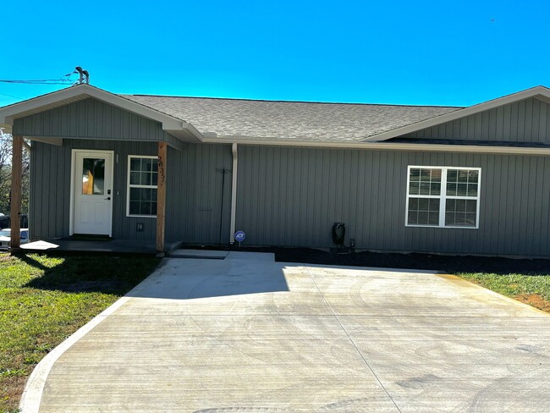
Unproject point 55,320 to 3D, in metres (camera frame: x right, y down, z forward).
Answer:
(-2.48, 1.28, 4.91)

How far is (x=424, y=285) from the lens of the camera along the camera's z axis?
7422 millimetres

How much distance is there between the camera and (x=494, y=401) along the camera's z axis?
332cm

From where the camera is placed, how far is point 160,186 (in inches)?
335

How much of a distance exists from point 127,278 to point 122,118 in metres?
3.06

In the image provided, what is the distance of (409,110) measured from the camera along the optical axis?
1371 cm

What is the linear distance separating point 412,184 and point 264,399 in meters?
8.13

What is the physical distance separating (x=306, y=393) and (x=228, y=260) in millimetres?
5612

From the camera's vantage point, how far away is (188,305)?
18.9 ft

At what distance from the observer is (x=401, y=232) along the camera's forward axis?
34.2ft

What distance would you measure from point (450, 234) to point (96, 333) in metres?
8.49

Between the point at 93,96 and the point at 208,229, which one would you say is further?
the point at 208,229

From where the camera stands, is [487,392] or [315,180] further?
[315,180]

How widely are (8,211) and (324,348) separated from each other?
116ft

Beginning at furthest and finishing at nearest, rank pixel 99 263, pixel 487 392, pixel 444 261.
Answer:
pixel 444 261 > pixel 99 263 > pixel 487 392

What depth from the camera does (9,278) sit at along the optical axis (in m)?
6.81

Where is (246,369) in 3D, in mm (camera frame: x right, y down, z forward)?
(-247, 1421, 3795)

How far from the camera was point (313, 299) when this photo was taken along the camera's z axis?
6.23 metres

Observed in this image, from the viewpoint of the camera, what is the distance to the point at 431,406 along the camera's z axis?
10.5 ft

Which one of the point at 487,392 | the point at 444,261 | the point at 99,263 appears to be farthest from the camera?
the point at 444,261

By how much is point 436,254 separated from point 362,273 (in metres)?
3.11

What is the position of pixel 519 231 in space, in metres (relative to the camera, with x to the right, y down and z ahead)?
(5.85, 0.60, 10.43)

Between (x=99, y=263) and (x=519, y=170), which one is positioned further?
(x=519, y=170)
